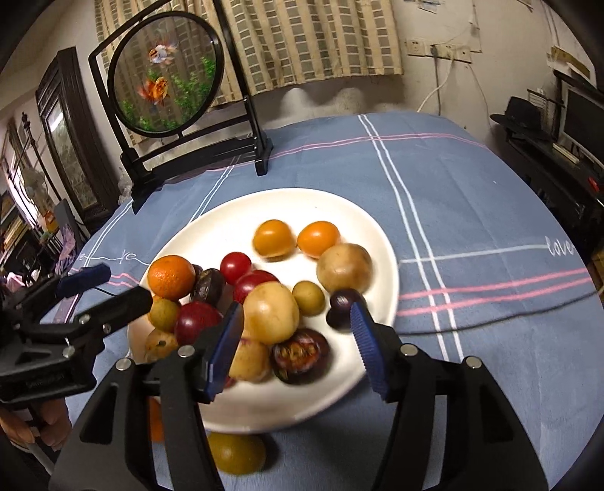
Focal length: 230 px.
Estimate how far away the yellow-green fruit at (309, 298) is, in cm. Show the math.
Physical size ≈ 2.7 cm
Endpoints: (302, 281), (316, 314)
Size in pixels = √((316 - 302)² + (314 - 281)²) = 36 px
Depth = focal length · physical size / size in pixels = 230 · 2.7 / 36 = 17.2 cm
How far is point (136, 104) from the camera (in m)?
0.350
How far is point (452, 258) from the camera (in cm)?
17.7
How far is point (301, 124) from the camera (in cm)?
54.4
